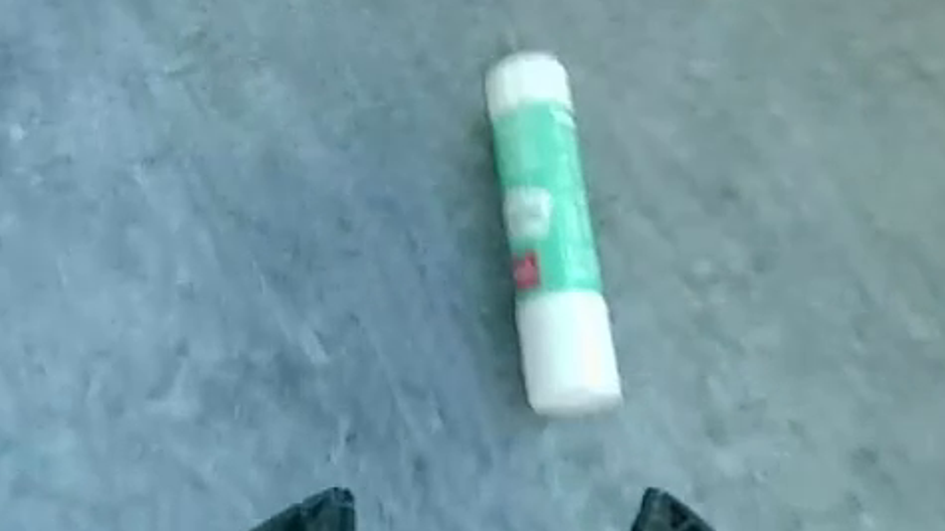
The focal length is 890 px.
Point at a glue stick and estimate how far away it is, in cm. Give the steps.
Position in the image: (554, 235)
Edge pixels: (508, 241), (592, 227)
Size in the image = √((592 − 508)² + (241 − 227)²) = 85 px
Actual size ≈ 1.9 cm
Depth = focal length × actual size / size in the image = 890 × 1.9 / 85 = 19.9 cm
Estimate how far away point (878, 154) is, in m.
0.235
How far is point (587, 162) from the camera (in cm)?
22.9
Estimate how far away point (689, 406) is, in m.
0.209
